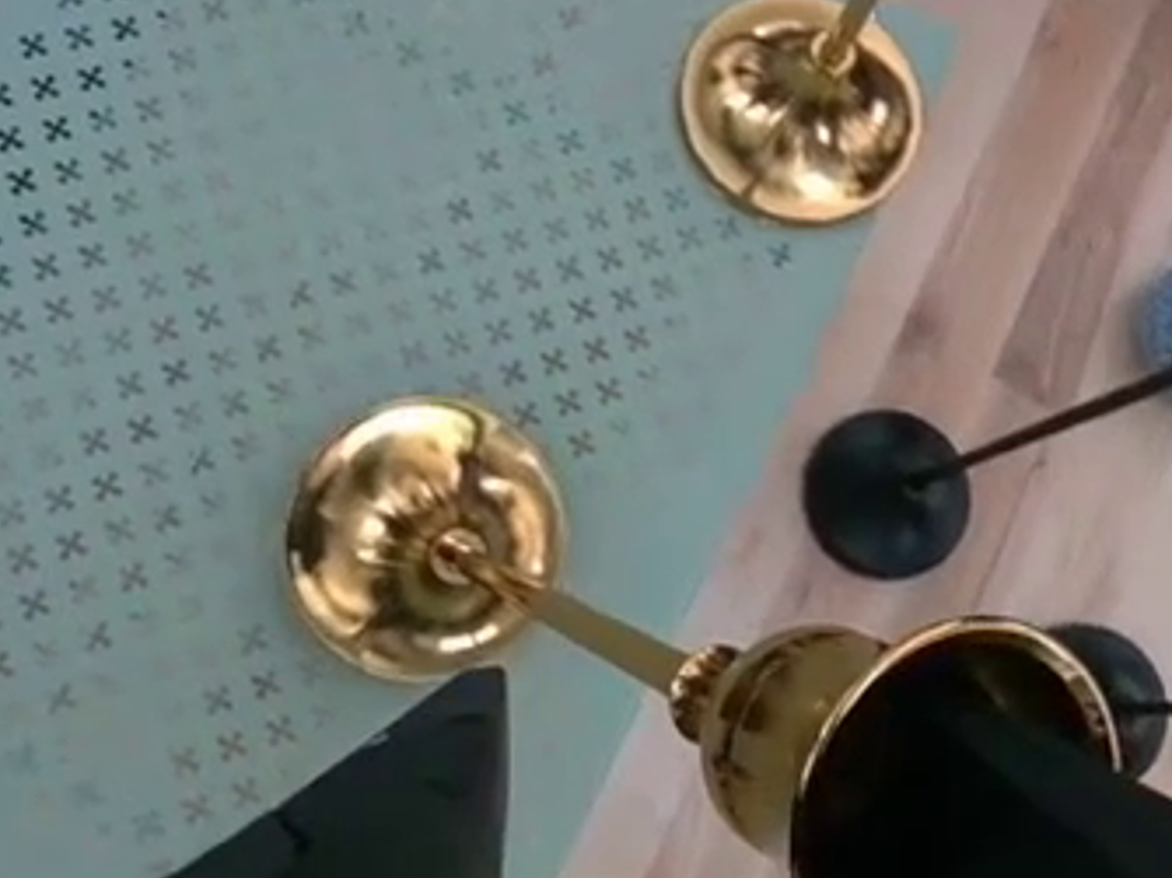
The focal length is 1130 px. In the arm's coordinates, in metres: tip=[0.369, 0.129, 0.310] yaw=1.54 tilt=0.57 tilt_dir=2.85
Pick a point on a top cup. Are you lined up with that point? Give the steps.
Top cup: at (897, 809)
Spot straight below the gripper: (524, 731)
Gap right in the picture ≈ 0.012 m
Gap up in the picture ≈ -0.008 m
Picture right, in the arm's axes = (cos(yaw), sin(yaw)) = (cos(1.54), sin(1.54)) = (0.031, 1.000)
Picture up, in the arm's axes = (-sin(yaw), cos(yaw)) = (-1.000, 0.031)
Move = gap right × picture right + gap up × picture up = 0.012 × (0.031, 1.000) + (-0.008) × (-1.000, 0.031) = (0.008, 0.012) m
New position = tip + move = (0.369, 0.129) + (0.008, 0.012) = (0.377, 0.141) m
Length of the move = √(0.008² + 0.012²) = 0.014 m
Lined up (within 0.02 m)? 0.014 < 0.02, so yes
